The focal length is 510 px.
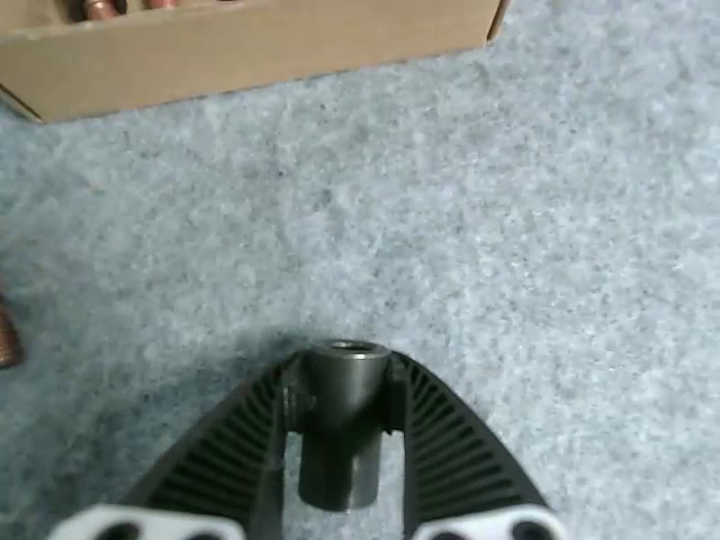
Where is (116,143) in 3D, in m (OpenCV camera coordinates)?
(-0.080, -0.039, 0.158)

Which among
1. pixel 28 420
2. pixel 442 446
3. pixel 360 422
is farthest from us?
pixel 28 420

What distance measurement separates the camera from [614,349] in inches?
5.60

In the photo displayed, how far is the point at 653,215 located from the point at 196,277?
0.446ft

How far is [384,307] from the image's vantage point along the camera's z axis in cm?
14.4

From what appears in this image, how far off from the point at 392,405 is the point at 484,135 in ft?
0.294

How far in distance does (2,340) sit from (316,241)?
0.289ft

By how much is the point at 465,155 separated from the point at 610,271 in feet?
0.179

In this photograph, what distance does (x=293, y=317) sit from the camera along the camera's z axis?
14.4 centimetres

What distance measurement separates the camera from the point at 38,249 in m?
0.149

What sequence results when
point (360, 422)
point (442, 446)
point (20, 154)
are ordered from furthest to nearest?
point (20, 154), point (360, 422), point (442, 446)

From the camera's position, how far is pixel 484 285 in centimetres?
14.6

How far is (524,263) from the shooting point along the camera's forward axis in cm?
14.8

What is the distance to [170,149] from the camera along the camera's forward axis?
0.157 meters

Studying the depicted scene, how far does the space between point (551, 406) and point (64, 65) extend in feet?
0.528

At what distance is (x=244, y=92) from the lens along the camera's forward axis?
0.162m

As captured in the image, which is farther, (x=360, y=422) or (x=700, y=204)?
(x=700, y=204)

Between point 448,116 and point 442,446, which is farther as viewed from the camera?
point 448,116

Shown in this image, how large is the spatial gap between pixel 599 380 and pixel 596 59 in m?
0.103

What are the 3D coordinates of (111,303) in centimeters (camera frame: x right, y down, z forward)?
(-7.4, 0.9, 14.5)

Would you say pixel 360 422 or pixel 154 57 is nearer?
pixel 360 422

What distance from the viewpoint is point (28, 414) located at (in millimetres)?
137

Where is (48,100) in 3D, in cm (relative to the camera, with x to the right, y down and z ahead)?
(-9.6, -5.0, 15.0)
